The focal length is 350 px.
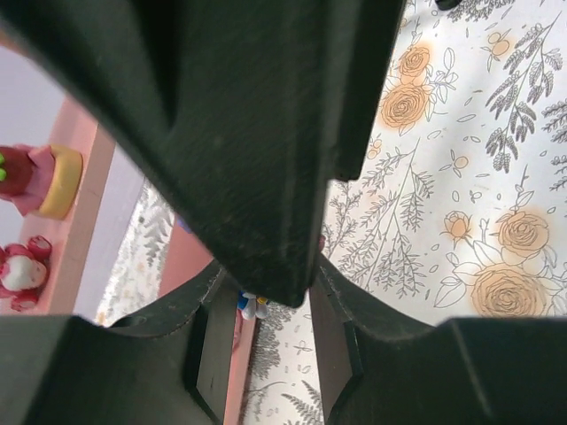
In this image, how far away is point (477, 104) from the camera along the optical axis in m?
0.254

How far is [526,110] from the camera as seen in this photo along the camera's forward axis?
0.230 meters

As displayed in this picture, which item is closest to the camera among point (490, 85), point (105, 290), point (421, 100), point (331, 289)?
point (331, 289)

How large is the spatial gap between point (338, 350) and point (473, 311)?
0.623 ft

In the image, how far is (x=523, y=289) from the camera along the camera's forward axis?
20.8 cm

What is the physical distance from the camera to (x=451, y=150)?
260 millimetres

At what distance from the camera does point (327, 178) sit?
47 millimetres

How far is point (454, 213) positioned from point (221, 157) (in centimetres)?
23.9

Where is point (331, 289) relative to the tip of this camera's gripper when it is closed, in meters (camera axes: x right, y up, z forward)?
(0.017, -0.003, -0.052)

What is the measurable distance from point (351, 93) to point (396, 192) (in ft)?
0.653

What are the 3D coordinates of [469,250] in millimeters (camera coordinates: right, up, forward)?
(131, -23, 234)

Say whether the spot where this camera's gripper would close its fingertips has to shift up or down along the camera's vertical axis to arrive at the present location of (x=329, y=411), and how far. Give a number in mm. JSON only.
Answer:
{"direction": "down", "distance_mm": 33}

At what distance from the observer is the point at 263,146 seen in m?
0.046

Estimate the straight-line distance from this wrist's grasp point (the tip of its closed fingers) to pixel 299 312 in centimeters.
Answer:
18.9

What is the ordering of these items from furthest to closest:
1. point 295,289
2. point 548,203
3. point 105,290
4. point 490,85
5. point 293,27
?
point 105,290 > point 490,85 > point 548,203 > point 295,289 > point 293,27

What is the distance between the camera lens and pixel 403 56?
310 mm

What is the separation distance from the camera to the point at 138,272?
578 mm

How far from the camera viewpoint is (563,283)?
0.642 ft

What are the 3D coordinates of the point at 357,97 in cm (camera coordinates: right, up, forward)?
(2.3, 3.4, 10.0)

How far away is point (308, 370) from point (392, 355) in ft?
0.918

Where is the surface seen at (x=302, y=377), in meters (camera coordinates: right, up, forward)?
(0.023, -0.142, 0.303)

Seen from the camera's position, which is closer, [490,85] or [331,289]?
[331,289]

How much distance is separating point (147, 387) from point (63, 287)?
208mm

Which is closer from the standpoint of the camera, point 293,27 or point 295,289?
point 293,27

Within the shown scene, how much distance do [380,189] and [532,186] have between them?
4.18 inches

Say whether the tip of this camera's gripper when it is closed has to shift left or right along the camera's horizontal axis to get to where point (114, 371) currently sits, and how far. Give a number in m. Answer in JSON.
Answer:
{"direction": "left", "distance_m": 0.019}
